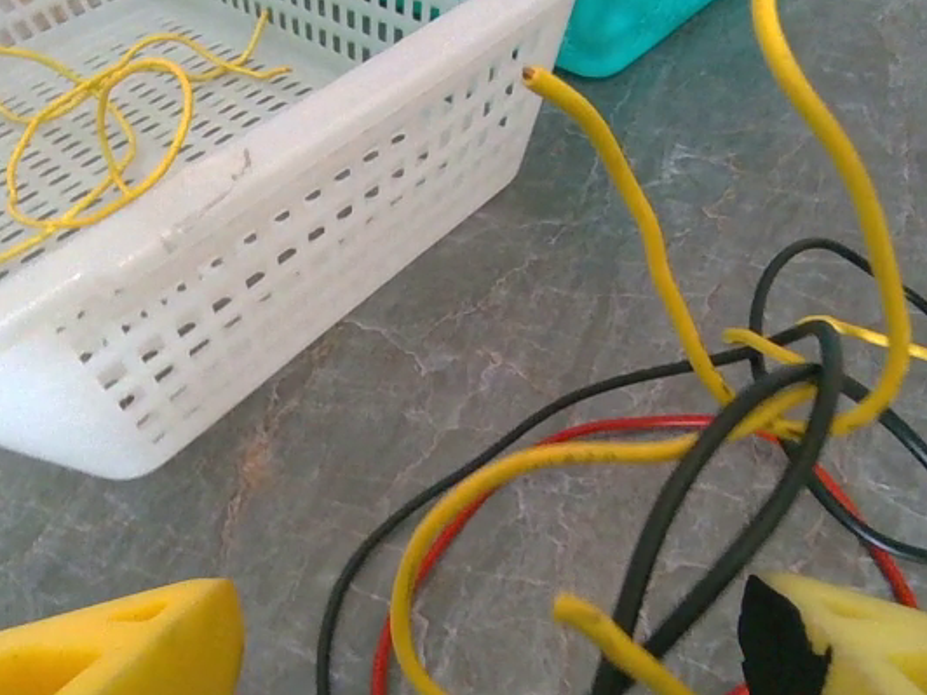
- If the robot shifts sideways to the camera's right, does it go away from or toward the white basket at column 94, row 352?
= away from
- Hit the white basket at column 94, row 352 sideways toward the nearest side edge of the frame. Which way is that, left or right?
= left
